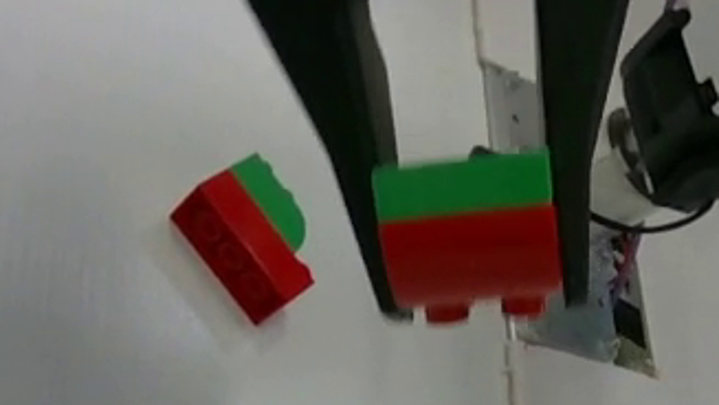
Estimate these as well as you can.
Input: Sliding the red lego at (225, 225) toward the green brick at (498, 181)? Push it left or right, as the camera sees it?
1) left
2) right
Output: 2
Input: To swap the places of the green brick at (498, 181) and the red lego at (225, 225), which way in the image must the green brick at (498, 181) move, left or right?
1) left
2) right
Output: 1
Input: If the green brick at (498, 181) and the red lego at (225, 225) were each laid flat in a case, which would need the shorter case, the green brick at (498, 181) or the red lego at (225, 225)?
1) the red lego
2) the green brick
Output: 2
Input: A snug case is made for the green brick at (498, 181) and another for the red lego at (225, 225). Which case should the gripper reach for to store the red lego at (225, 225), the smaller box or the bigger box?
1) the smaller box
2) the bigger box
Output: 2
